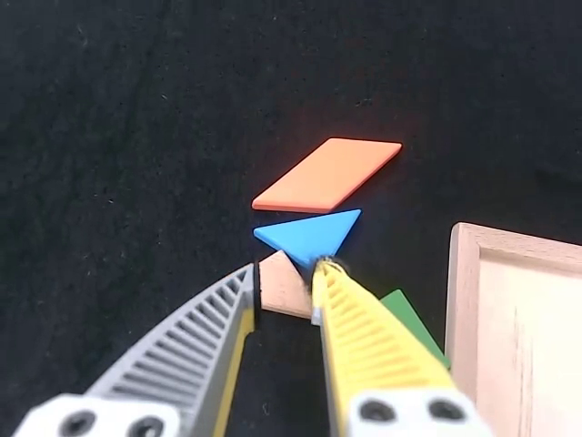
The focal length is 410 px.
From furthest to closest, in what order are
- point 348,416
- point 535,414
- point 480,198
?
point 480,198, point 535,414, point 348,416

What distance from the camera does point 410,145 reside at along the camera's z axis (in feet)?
0.64

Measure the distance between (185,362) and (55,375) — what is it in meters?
0.09

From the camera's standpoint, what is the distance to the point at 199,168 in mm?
183

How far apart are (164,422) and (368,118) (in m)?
0.16

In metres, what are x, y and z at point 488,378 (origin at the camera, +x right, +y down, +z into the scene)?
(0.080, 0.064, 0.160)

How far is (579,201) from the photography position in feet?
0.63

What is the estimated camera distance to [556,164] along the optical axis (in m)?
0.20

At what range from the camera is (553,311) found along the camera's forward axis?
0.561 ft

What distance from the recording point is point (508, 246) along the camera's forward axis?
0.576 ft

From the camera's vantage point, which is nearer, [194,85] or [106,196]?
[106,196]

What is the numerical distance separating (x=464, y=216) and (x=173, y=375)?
0.15 meters

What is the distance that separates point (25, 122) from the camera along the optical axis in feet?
0.61

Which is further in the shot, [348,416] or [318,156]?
[318,156]

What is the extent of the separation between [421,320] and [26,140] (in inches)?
7.32

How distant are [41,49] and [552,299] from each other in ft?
0.85

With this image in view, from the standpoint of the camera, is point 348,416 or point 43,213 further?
point 43,213

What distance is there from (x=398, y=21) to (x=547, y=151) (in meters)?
0.10

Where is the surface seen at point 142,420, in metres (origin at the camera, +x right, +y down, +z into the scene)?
(-0.024, 0.035, 0.070)

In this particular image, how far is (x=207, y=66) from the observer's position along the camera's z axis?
7.99 inches

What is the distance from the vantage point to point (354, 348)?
0.10 m

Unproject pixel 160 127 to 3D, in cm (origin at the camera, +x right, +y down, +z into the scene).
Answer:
(-5.5, -3.9, 18.9)

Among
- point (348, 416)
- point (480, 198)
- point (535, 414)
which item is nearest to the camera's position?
point (348, 416)
